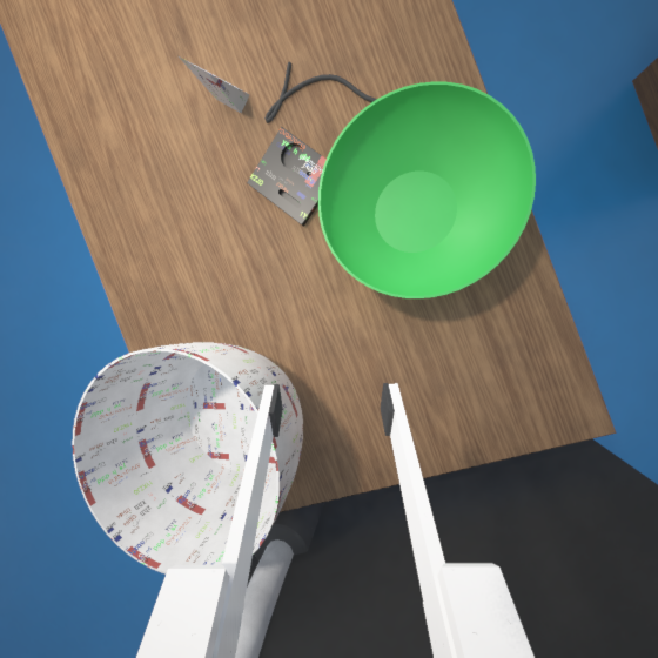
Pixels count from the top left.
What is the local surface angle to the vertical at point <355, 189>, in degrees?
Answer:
48 degrees
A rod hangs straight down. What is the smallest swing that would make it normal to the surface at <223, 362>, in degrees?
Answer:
89 degrees
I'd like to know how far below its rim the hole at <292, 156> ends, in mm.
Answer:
8 millimeters
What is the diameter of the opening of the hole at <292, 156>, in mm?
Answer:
34 millimeters
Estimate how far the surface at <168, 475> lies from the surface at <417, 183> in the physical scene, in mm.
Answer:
528 millimeters
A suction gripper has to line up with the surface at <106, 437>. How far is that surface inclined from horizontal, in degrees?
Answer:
88 degrees
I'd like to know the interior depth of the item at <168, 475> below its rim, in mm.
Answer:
155 millimeters
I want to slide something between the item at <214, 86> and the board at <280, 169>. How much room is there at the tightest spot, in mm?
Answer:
70 millimeters
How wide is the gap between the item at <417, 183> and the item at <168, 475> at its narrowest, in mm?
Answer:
151 millimeters
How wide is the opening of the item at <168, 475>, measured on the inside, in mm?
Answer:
247 millimeters
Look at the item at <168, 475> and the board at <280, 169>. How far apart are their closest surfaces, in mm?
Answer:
185 millimeters
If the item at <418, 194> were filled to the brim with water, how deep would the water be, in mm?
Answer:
67 millimeters
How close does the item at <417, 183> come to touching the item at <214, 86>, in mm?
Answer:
177 millimeters
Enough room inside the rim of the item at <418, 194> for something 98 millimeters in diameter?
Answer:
Yes
